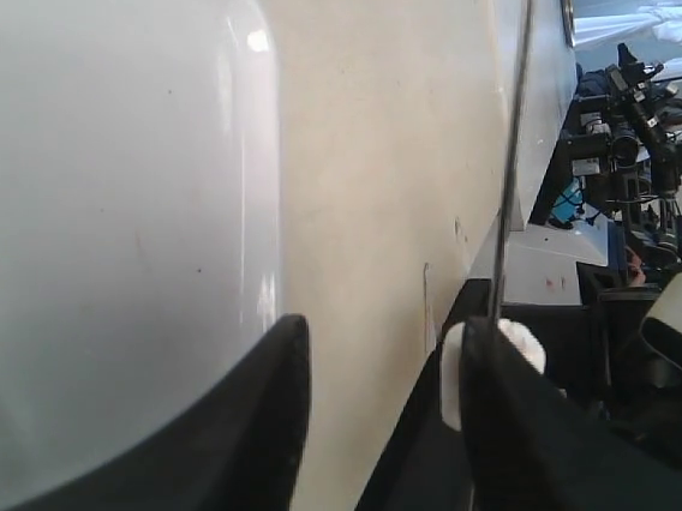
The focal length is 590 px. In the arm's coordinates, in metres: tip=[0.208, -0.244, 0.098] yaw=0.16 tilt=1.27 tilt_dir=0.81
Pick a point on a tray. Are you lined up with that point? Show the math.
Tray: pixel (121, 179)
Where the gripper would land if lowered vertically: (32, 357)
Gap right in the picture: about 0.022 m
Gap up in the picture: about 0.054 m
Picture right, in the arm's axes = (cos(yaw), sin(yaw)) = (cos(0.16), sin(0.16)) = (0.987, 0.159)
Picture up, in the arm's axes = (-sin(yaw), cos(yaw)) = (-0.159, 0.987)
Move = gap right * picture right + gap up * picture up = 0.022 * (0.987, 0.159) + 0.054 * (-0.159, 0.987) = (0.013, 0.057) m
New position = tip + move = (0.208, -0.244) + (0.013, 0.057) = (0.221, -0.187) m
Distance to move = sqrt(0.013^2 + 0.057^2) = 0.058 m
Lined up (within 0.02 m)? 0.058 >= 0.02, so no
